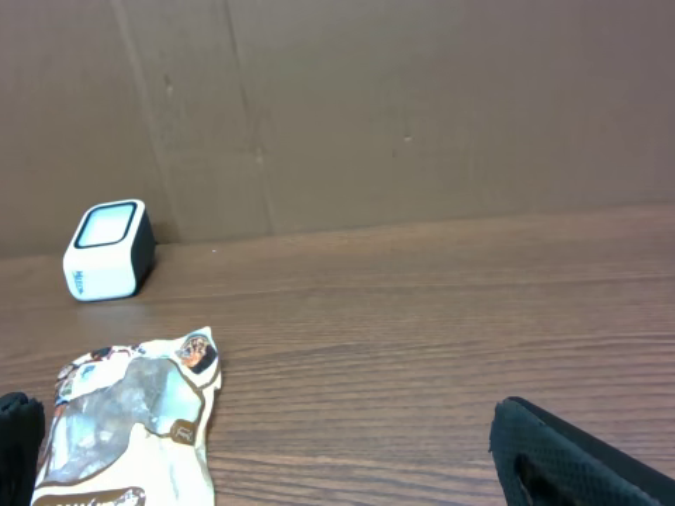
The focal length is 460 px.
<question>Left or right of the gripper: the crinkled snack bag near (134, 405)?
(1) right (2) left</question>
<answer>(2) left</answer>
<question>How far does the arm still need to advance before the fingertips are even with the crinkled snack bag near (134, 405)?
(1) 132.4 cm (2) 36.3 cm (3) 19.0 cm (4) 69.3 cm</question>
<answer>(3) 19.0 cm</answer>
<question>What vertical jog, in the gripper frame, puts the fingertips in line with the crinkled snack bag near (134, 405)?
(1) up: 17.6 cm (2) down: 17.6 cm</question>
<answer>(2) down: 17.6 cm</answer>
